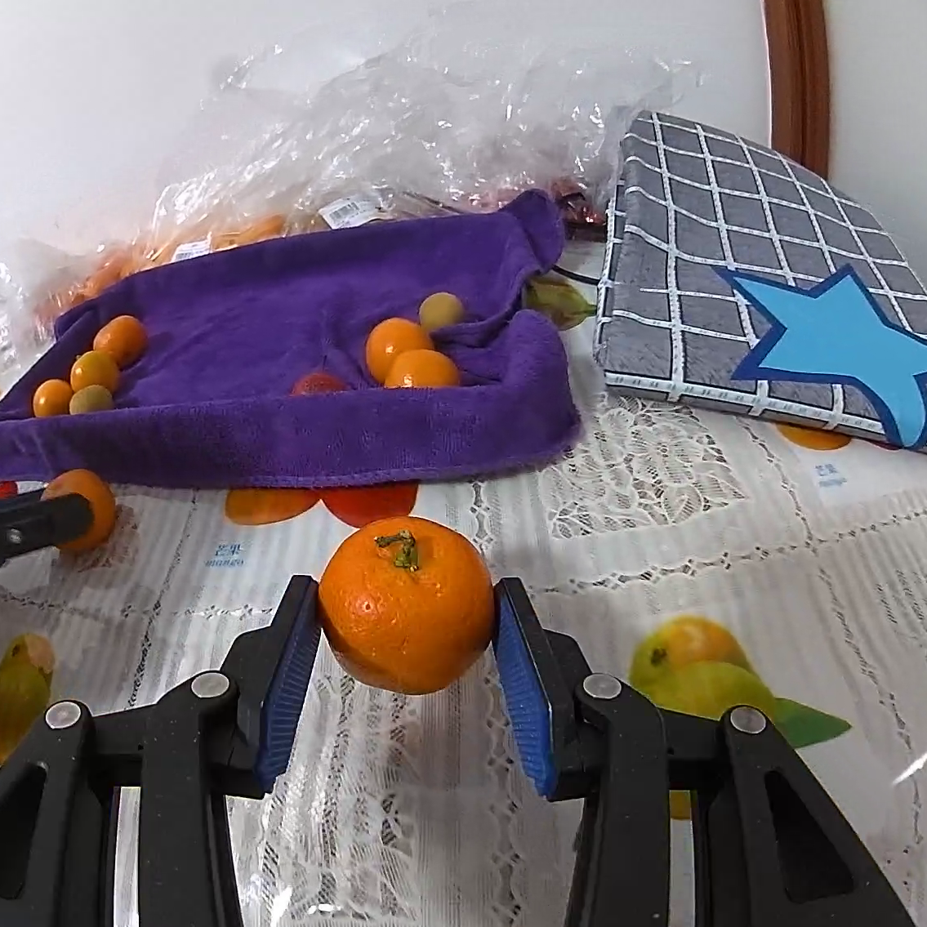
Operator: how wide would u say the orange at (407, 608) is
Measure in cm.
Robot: Best guess: 3.9 centimeters.
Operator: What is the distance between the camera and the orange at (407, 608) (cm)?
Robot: Depth: 10.1 centimeters.
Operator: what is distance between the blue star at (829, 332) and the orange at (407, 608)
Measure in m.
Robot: Approximately 0.255 meters.
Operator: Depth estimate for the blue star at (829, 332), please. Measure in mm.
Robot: Around 186 millimeters.
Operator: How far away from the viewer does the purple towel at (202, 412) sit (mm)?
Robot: It's 194 millimeters away.
